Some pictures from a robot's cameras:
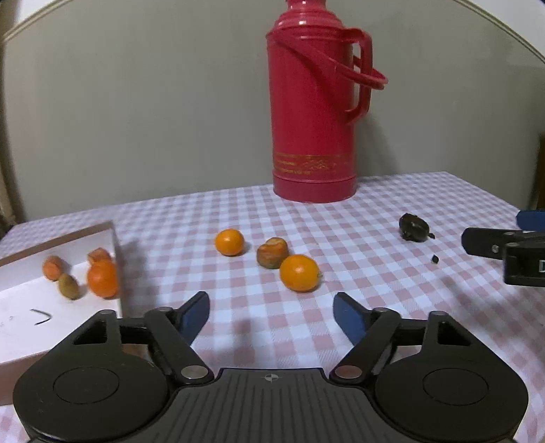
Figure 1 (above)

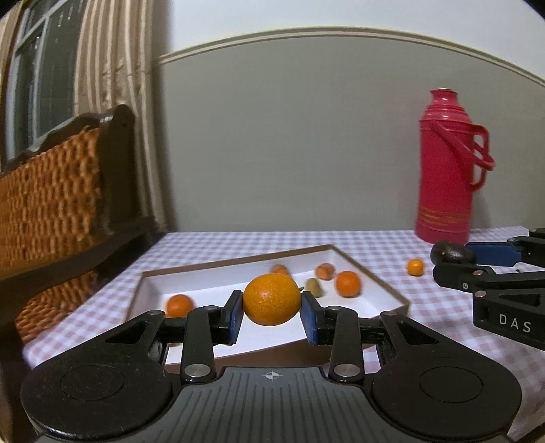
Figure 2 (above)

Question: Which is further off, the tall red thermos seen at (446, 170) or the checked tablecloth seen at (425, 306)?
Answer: the tall red thermos

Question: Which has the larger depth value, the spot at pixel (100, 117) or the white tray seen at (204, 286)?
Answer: the spot at pixel (100, 117)

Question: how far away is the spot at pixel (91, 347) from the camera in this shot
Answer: 0.060 m

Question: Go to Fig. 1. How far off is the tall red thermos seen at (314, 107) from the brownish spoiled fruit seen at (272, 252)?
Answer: 0.236 m

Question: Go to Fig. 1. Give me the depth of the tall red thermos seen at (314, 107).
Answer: 0.365 m

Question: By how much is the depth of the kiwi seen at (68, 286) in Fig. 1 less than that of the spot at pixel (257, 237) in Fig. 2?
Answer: 0.430 m

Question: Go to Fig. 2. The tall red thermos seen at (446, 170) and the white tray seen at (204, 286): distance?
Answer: 0.549 m

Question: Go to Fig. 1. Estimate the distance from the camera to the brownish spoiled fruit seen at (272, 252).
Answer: 0.264 m

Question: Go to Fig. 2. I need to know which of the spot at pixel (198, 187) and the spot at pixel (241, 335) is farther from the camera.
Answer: the spot at pixel (198, 187)

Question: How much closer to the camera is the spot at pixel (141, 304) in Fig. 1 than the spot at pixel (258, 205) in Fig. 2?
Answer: 0.482 m

